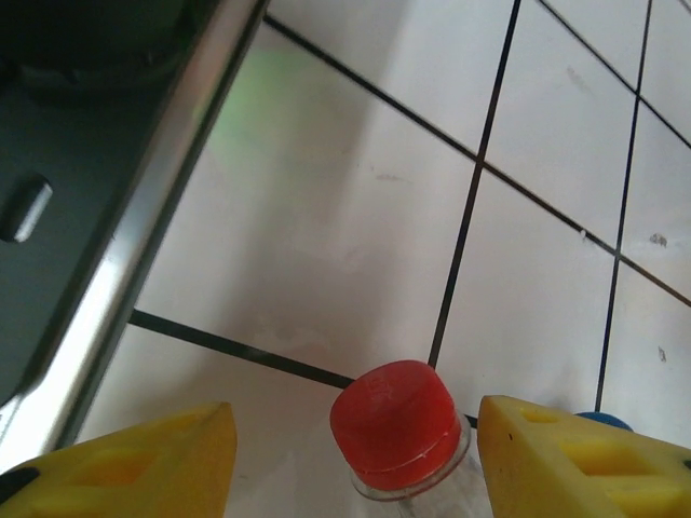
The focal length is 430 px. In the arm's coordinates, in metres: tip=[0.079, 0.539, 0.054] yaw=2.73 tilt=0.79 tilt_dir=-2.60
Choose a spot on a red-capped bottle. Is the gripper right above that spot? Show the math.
Red-capped bottle: at (402, 434)
Going straight down, the gripper lands at: (354, 420)
Gap right in the picture: about 0.008 m
Gap up in the picture: about -0.003 m
Picture right, in the arm's axes = (cos(yaw), sin(yaw)) = (cos(2.73), sin(2.73)) = (-0.916, 0.400)
Picture up, in the arm's axes = (-sin(yaw), cos(yaw)) = (-0.400, -0.916)
Move = gap right * picture right + gap up * picture up = 0.008 * (-0.916, 0.400) + (-0.003) * (-0.400, -0.916) = (-0.006, 0.006) m
New position = tip + move = (0.079, 0.539) + (-0.006, 0.006) = (0.073, 0.545) m
Length of the move = sqrt((-0.006)^2 + 0.006^2) = 0.008 m
Lined up (within 0.02 m)? 0.008 < 0.02, so yes
